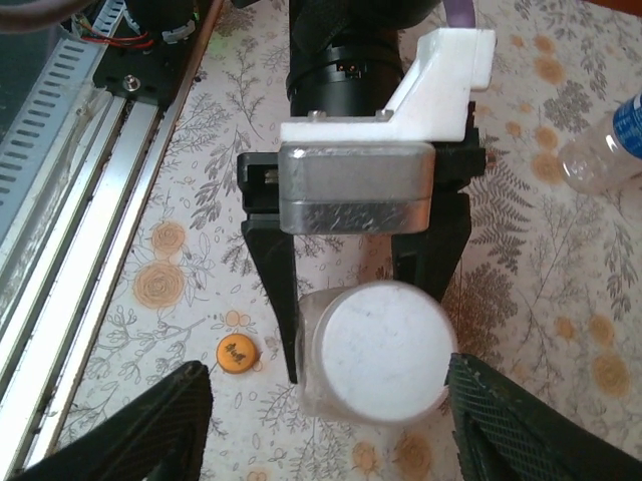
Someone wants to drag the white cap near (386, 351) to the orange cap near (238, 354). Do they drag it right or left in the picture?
Left

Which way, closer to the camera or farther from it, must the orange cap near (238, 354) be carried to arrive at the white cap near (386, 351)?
Closer

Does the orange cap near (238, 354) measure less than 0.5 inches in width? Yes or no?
No

